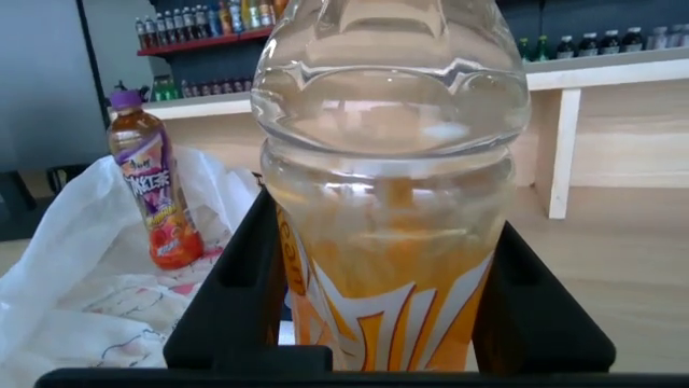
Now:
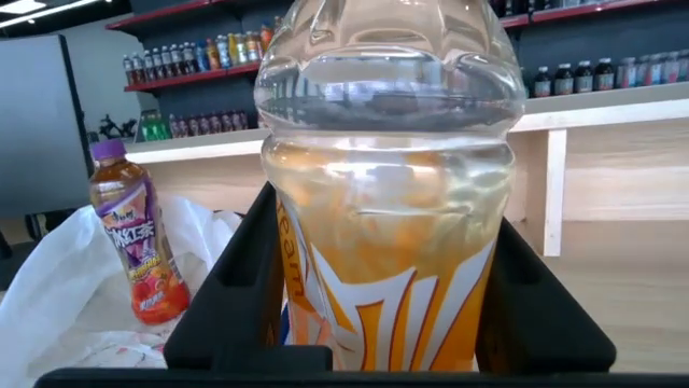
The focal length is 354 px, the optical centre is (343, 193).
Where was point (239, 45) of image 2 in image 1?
[252, 9]
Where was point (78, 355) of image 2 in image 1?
[101, 293]
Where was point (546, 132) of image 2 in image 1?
[559, 91]
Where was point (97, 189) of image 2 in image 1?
[115, 137]
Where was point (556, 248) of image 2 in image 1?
[561, 211]
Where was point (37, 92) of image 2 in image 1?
[54, 47]
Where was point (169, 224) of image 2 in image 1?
[184, 176]
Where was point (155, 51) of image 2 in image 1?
[167, 14]
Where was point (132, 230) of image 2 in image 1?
[149, 178]
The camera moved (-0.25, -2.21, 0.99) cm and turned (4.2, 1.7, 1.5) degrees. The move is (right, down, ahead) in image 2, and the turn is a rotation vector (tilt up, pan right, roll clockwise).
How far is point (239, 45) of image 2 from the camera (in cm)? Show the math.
Match in image 1: (252, 9)
Lens distortion: small
Corrected for the turn = (252, 9) rotated by (-4.2, -1.7, -1.5) degrees = (240, 42)
Shift in y = 42 - 45 = -3 px, too small to triangulate
Estimated depth ≈ 178.9 cm
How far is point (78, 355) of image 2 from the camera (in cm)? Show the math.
Match in image 1: (101, 293)
Lens distortion: small
Corrected for the turn = (101, 293) rotated by (-4.2, -1.7, -1.5) degrees = (82, 331)
Shift in y = 331 - 355 = -24 px
Pixels from centre = 331 - 193 = 138 px
Depth = (focal length * move down - pixels from centre * move ahead) / shift = (354 * (-2.21) - 138 * 0.99) / (-24) = (-782.34 - 136.62) / (-24) = -918.96 / (-24) = 38.3 cm
